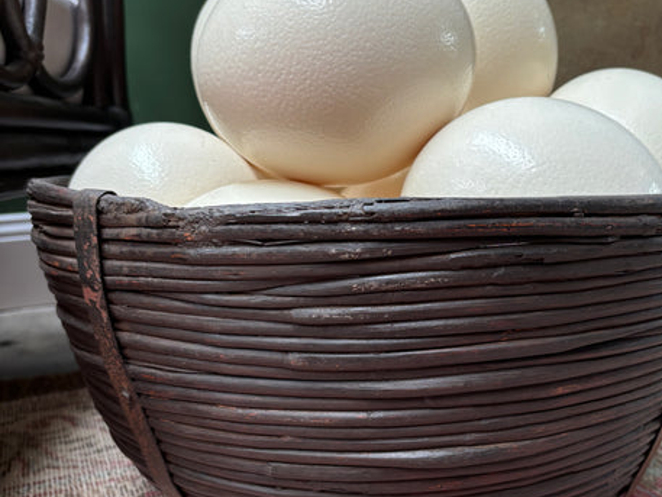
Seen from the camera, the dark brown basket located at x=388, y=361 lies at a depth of 524 millimeters.
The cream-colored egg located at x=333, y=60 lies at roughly 593 millimeters from the camera.
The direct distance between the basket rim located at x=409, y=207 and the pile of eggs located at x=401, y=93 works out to 131 millimeters.
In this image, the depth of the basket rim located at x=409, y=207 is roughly 501 millimeters.
